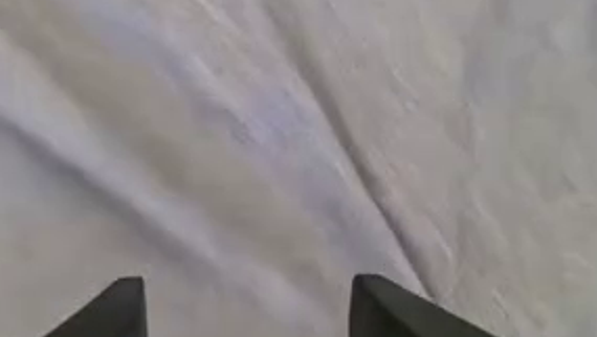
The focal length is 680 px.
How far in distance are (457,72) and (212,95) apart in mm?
78

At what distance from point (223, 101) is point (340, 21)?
4.7 centimetres

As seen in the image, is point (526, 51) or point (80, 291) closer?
point (80, 291)

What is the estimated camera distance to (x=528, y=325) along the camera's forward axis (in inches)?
8.11

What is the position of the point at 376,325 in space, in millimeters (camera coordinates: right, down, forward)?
(10, 22, 96)

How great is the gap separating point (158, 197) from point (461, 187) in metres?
0.09

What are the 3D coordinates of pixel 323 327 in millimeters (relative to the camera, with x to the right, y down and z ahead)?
(6, 45, 192)

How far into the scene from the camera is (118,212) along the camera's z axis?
189 millimetres

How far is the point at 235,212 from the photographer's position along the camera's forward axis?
7.77 inches

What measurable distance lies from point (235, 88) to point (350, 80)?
3.6cm

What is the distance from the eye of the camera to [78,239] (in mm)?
184

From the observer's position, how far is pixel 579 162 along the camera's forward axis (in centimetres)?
22.7

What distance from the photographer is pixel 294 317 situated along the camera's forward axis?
0.628ft

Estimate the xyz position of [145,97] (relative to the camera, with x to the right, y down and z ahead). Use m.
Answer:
(-0.046, -0.021, 0.201)

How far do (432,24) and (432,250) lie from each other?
0.07 metres

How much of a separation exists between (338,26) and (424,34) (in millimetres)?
28

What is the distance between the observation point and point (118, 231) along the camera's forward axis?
18.8 centimetres

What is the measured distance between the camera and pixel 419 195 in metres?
0.21

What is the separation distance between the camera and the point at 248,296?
0.19 meters
